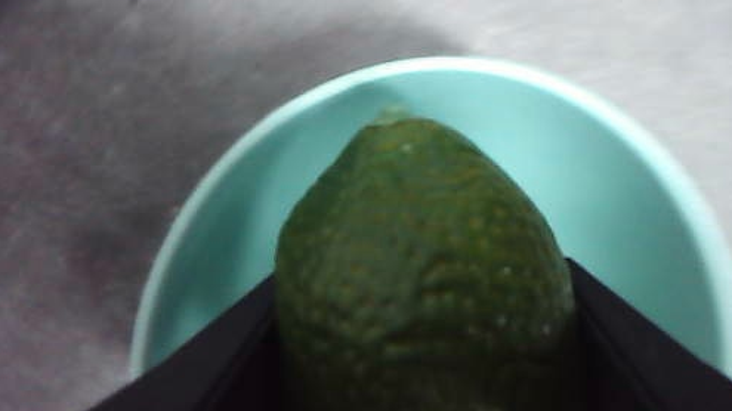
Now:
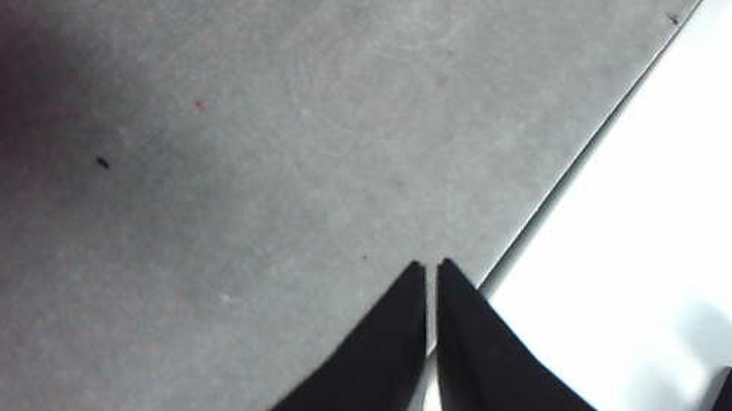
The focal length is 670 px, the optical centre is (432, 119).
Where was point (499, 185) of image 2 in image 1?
out of view
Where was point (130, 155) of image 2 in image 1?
out of view
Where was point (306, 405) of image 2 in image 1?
on the gripper
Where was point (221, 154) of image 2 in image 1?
out of view
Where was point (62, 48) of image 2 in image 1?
out of view
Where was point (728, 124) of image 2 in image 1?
out of view
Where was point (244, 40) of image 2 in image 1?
out of view
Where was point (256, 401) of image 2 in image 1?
out of view
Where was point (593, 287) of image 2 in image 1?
out of view
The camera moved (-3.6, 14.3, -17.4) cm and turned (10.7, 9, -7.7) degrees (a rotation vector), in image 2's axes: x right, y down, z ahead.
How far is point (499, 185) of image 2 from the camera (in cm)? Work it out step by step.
Match in image 1: out of view, so can't triangulate
Estimated depth ≈ 33.3 cm
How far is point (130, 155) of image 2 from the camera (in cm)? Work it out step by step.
Match in image 1: out of view, so can't triangulate
Estimated depth ≈ 27.0 cm
